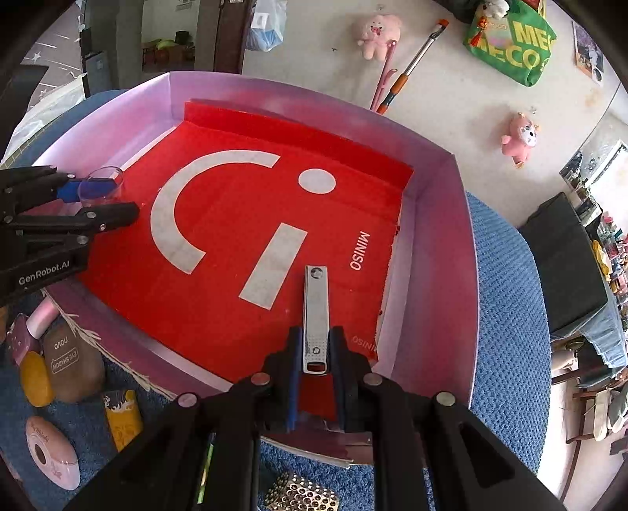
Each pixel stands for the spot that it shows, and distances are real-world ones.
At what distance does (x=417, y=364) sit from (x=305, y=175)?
0.546 ft

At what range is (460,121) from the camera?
0.73 meters

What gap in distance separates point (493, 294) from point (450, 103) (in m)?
0.96

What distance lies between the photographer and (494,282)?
0.20 m

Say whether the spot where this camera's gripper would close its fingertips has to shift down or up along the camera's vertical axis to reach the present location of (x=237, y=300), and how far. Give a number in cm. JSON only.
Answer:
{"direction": "up", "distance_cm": 2.1}

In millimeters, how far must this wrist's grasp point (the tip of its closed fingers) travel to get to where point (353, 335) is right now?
23

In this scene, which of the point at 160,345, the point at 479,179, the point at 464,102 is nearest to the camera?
the point at 160,345

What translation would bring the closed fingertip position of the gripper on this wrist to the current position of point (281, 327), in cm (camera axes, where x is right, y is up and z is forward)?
(-2.0, 0.6, 0.2)

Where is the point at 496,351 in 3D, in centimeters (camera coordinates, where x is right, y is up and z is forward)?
(15.9, -6.9, 15.9)

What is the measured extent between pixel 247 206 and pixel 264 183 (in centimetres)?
2.8

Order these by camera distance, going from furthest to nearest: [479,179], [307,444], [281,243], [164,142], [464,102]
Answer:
[479,179] > [464,102] > [164,142] > [281,243] > [307,444]

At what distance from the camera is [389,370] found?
13.2 cm

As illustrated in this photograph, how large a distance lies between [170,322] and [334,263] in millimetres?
109

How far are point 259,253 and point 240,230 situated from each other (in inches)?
0.87

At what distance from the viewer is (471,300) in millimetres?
92

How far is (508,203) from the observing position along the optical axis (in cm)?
90.7

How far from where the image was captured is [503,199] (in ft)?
2.99

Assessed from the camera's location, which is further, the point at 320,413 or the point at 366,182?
the point at 366,182

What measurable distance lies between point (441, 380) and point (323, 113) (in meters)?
0.21

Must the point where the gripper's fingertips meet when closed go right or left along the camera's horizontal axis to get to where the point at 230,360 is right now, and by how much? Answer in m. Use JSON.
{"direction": "left", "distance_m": 0.046}

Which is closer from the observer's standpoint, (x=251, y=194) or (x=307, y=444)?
(x=307, y=444)

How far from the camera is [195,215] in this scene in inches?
6.10

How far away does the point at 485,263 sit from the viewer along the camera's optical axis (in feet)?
0.68

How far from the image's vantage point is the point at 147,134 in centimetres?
18.5

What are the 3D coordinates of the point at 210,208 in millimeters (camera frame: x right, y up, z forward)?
(-76, 47, 161)

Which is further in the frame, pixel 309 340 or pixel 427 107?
pixel 427 107

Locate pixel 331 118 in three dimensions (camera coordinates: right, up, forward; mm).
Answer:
(15, 133, 176)
